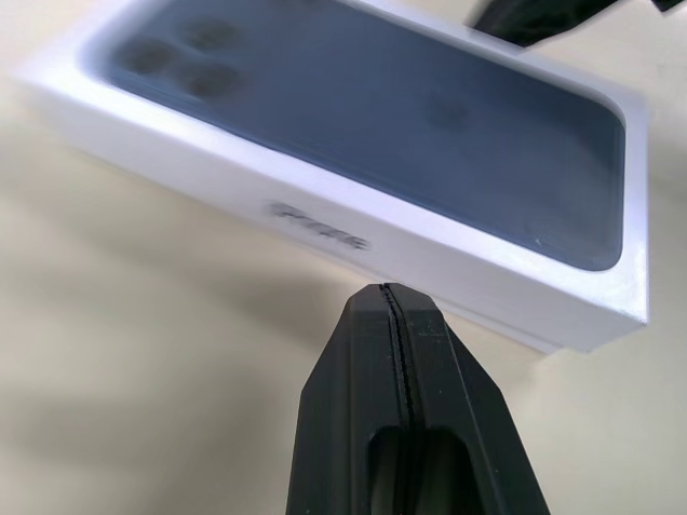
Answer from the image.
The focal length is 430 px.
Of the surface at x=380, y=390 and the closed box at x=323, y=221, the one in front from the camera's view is the surface at x=380, y=390.
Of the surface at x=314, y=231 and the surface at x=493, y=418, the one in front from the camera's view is the surface at x=493, y=418.
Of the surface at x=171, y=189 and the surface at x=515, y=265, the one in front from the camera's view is the surface at x=515, y=265.
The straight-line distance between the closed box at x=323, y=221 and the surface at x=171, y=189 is 1.8 inches.
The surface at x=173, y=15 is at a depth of 4.7 inches.
